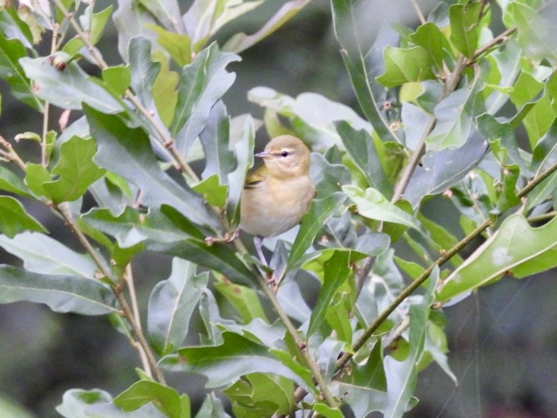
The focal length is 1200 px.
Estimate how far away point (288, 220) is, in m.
0.666
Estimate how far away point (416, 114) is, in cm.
60.0
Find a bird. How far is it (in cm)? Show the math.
Location: (276, 190)
Opposite edges: (258, 255), (297, 137)
Apparent span = √((297 − 258)² + (255 − 137)²) = 124 px
True span ≈ 7.2 cm
Depth = focal length × true span ÷ apparent span = 1200 × 7.2 ÷ 124 = 69.7 cm
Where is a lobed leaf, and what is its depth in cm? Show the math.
Location: (174, 306)
Opposite edges: (158, 352), (189, 263)
Apparent span = √((189 − 158)² + (352 − 263)²) = 94 px
True span ≈ 4.6 cm
Depth = focal length × true span ÷ apparent span = 1200 × 4.6 ÷ 94 = 58.7 cm
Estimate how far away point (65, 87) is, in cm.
51.1
